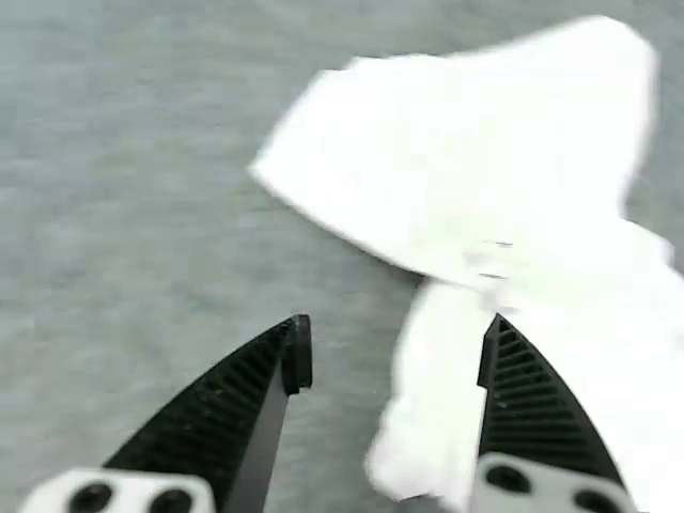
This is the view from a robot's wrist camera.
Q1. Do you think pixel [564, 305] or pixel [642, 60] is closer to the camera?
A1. pixel [564, 305]

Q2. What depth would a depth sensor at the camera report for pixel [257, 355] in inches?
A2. 4.5 inches

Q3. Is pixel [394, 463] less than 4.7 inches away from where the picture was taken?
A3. no

